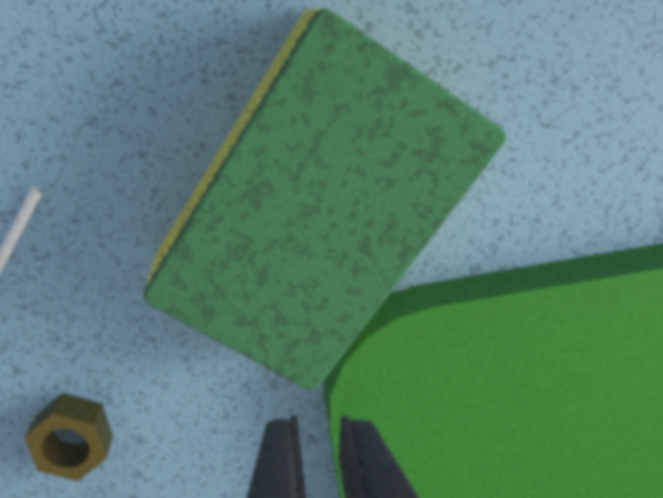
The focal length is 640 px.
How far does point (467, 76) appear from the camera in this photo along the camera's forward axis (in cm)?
20.2

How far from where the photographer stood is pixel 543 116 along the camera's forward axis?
210mm

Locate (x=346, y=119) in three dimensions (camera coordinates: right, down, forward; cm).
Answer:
(0.3, -3.3, 16.6)

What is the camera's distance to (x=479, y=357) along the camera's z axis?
235 millimetres

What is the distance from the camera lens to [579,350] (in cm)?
23.9

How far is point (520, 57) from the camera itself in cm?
20.3

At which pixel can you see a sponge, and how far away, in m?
[319, 200], 0.173 m

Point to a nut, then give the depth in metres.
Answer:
(62, 452), 0.222 metres

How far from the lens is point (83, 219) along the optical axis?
0.199 m

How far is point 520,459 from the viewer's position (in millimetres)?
253

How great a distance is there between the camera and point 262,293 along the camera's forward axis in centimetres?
18.0
